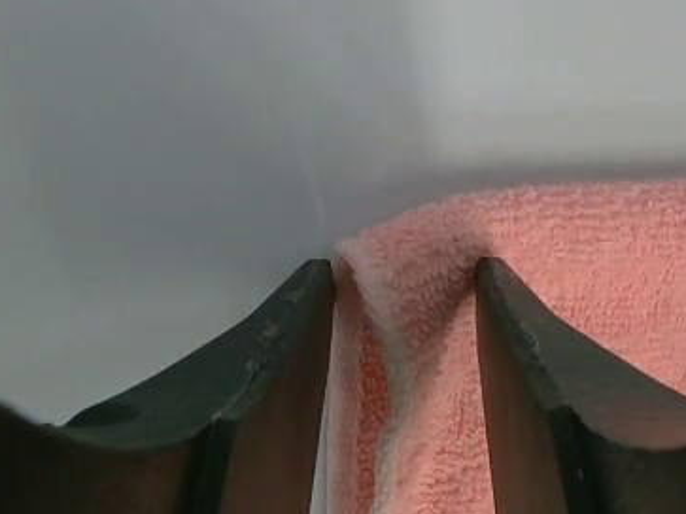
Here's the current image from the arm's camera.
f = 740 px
How far is it from pixel (660,462) over to pixel (155,288)? Give it in m.
=> 0.112
distance from camera to pixel (155,288)? Give it in m.
=> 0.142
I need to know if pixel (31,218) is closer than 0.1 metres to the camera.
=> No.
Looking at this photo, what's the depth of pixel (660,462)? Give it in m.
=> 0.044
